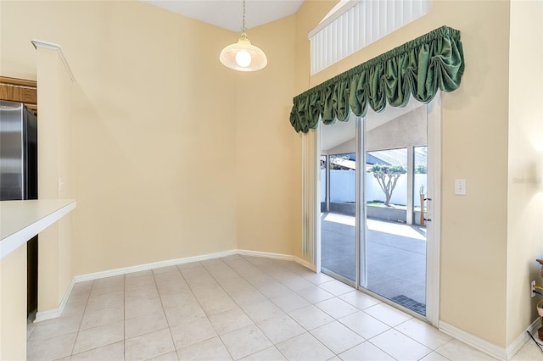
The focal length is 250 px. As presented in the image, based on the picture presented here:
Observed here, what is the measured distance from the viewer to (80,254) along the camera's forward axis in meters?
3.27

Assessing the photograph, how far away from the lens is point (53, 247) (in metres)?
2.49

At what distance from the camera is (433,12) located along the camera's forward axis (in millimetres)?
2176

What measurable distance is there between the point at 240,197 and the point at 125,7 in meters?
3.19

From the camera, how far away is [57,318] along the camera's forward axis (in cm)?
243

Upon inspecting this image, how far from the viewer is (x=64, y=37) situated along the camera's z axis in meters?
3.15

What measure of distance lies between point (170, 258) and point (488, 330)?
3.75 m

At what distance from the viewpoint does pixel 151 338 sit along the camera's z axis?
6.93ft

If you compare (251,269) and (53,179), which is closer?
(53,179)

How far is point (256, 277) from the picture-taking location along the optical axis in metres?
3.38

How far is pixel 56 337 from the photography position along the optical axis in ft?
6.99

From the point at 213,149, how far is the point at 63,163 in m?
1.98

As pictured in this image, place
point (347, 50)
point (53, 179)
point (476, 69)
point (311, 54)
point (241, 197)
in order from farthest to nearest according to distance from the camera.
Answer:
point (241, 197), point (311, 54), point (347, 50), point (53, 179), point (476, 69)

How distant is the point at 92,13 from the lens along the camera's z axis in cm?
329

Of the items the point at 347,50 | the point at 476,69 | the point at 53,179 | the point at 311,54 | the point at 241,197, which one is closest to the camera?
the point at 476,69

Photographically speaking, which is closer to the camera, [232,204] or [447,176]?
[447,176]

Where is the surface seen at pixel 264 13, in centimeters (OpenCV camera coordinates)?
(-11, -259, 391)

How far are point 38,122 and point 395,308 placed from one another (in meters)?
3.96

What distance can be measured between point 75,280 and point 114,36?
10.7 feet

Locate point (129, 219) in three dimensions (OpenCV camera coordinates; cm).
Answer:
(-201, 56, 357)

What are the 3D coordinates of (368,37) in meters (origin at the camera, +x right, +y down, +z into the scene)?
(1.07, -1.57, 2.77)

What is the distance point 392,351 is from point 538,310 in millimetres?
1230

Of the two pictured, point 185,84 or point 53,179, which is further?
point 185,84
